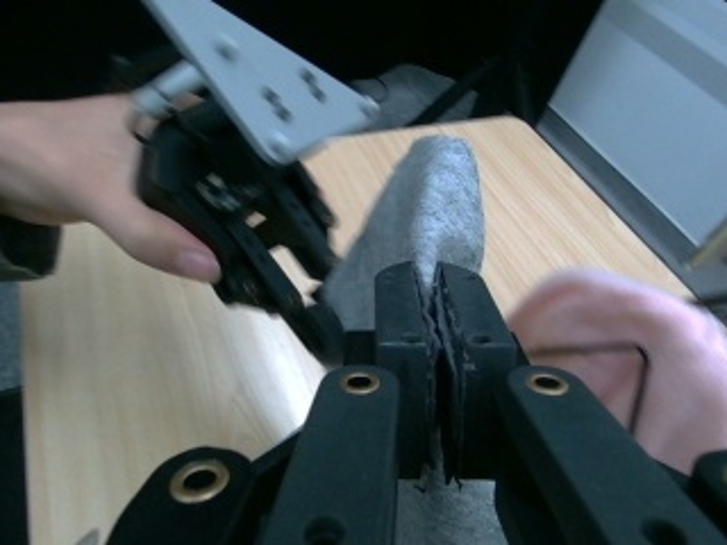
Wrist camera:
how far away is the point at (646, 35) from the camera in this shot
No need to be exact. 53 inches, roughly.
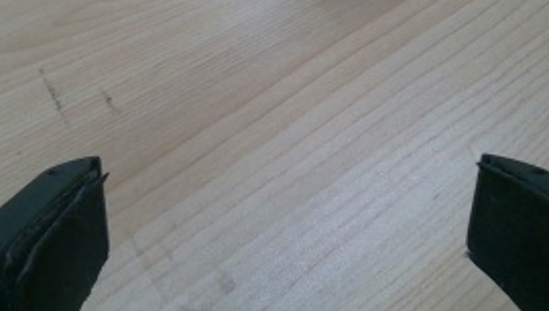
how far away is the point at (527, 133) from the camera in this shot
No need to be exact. 7 inches, roughly.
